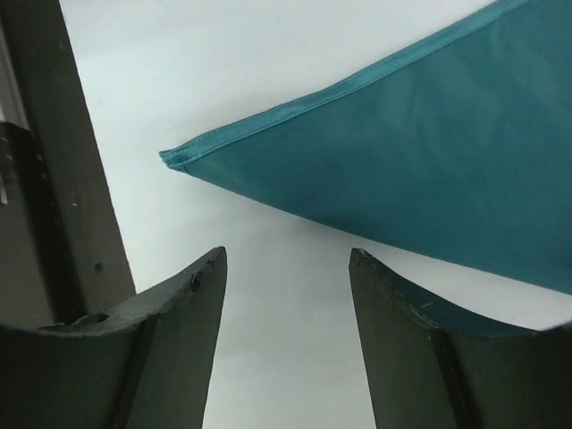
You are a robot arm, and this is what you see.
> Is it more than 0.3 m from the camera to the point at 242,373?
No.
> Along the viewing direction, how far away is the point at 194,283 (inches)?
4.1 in.
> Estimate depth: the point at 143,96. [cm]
18.8 cm.
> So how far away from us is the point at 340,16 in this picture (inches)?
7.8 in.
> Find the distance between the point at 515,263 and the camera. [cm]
19.9 cm.
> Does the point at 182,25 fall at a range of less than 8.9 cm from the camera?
No.
